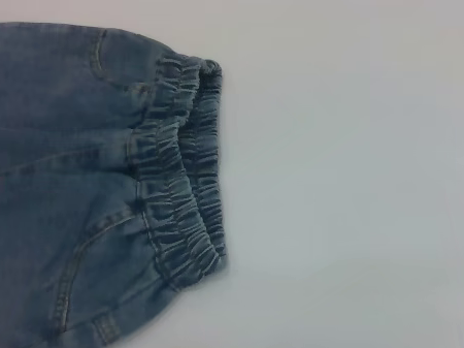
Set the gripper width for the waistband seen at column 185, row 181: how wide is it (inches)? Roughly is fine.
3 inches

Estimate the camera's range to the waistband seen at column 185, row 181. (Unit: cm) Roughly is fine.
50 centimeters

